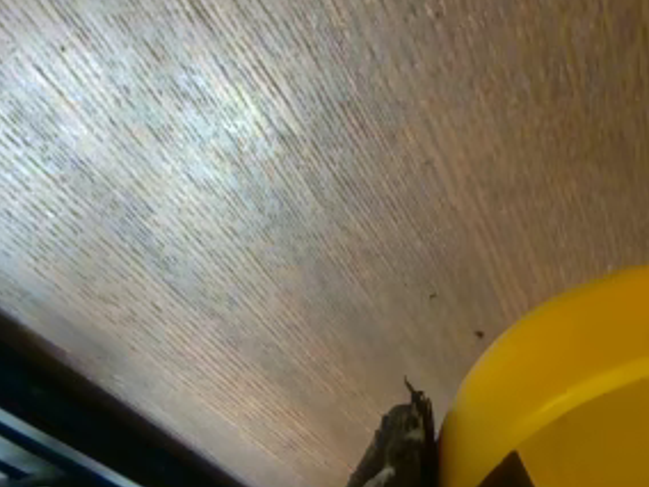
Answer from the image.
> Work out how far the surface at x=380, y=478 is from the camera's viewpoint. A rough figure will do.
7cm
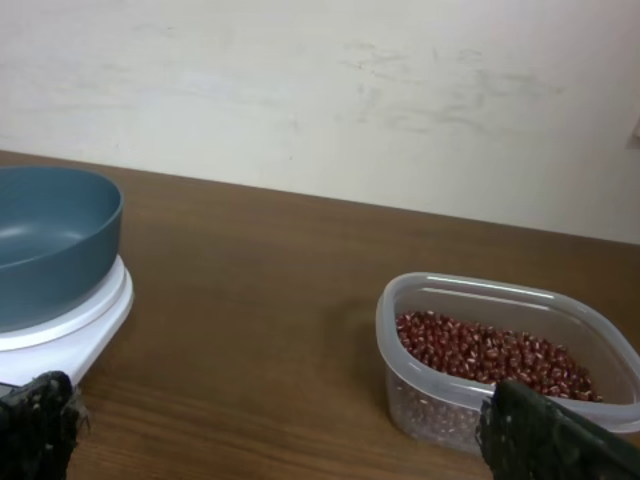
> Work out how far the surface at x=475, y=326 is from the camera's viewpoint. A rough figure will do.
34cm
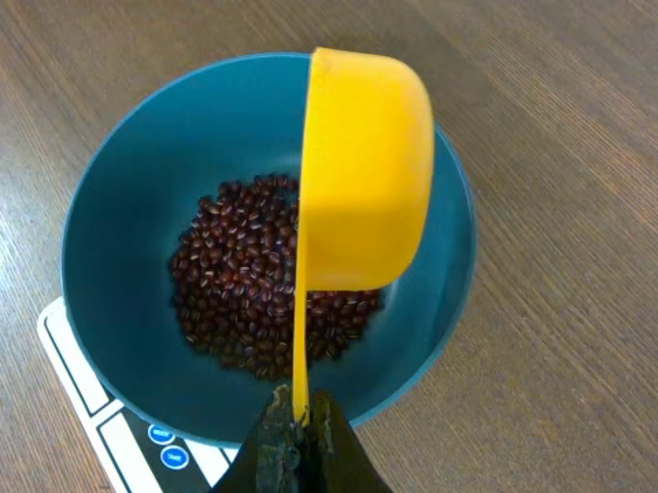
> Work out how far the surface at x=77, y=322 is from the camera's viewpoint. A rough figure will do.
17cm
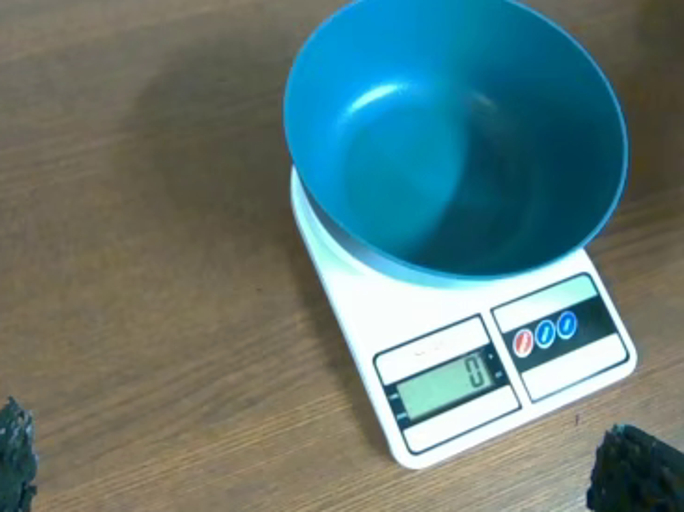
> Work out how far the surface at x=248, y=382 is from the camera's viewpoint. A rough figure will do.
34cm
